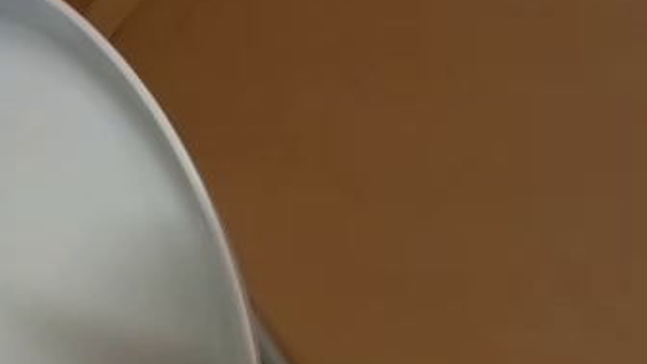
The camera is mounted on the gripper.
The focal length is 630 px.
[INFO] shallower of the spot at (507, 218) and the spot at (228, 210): The spot at (507, 218)
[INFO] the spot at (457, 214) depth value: 12.7 in
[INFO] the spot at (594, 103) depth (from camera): 11.3 in
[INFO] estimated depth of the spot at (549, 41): 11.5 in
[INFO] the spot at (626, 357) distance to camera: 11.7 in
